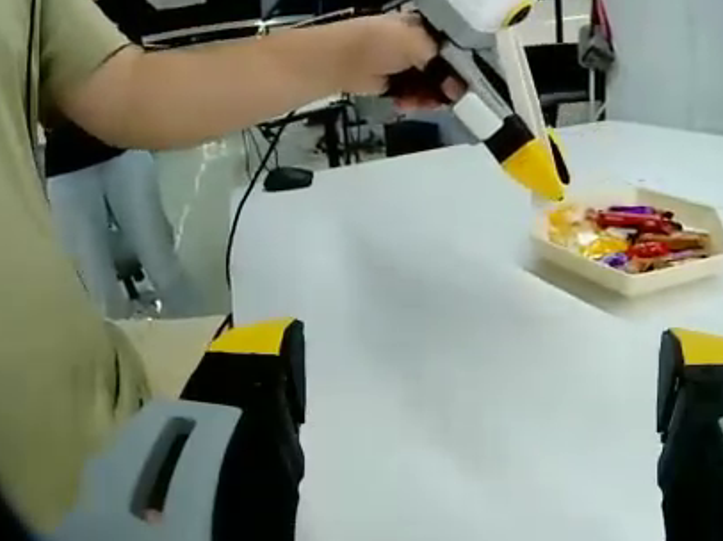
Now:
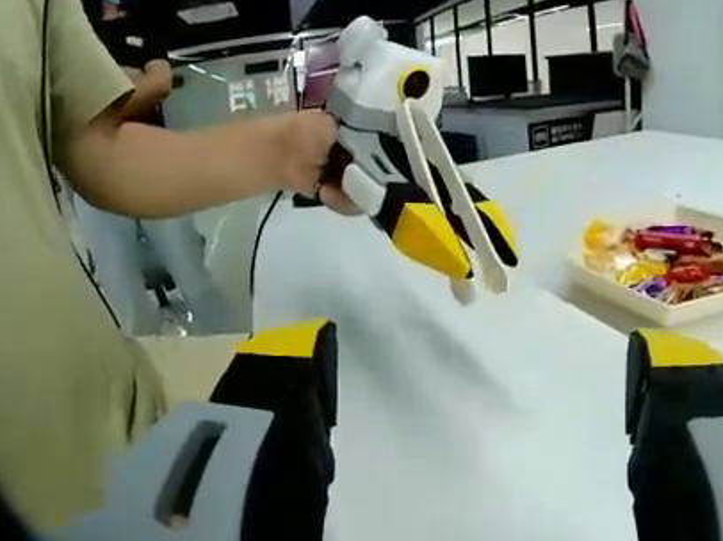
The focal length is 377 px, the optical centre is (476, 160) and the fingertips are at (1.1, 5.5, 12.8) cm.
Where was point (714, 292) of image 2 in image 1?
[673, 265]
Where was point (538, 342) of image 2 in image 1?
[506, 312]
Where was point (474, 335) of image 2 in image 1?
[444, 308]
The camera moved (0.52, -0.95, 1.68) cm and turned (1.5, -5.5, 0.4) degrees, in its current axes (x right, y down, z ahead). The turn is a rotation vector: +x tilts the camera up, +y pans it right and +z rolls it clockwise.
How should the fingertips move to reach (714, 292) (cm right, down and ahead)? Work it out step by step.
Match in image 1: (673, 265)
Lens distortion: too large to triangulate
Depth: about 25.1 cm
Right of the camera: about 19.6 cm
Down from the camera: about 10.8 cm
From the fingertips = (right, down, depth) - fingertips = (19.6, 10.8, 25.1) - (1.1, 5.5, 12.8) = (18.5, 5.3, 12.3) cm
Between the fingers? no
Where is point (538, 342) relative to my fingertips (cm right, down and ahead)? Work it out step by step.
Match in image 1: (506, 312)
Lens distortion: too large to triangulate
Depth: about 25.6 cm
Right of the camera: about 4.6 cm
Down from the camera: about 13.6 cm
From the fingertips = (right, down, depth) - fingertips = (4.6, 13.6, 25.6) - (1.1, 5.5, 12.8) = (3.5, 8.1, 12.8) cm
Between the fingers? no
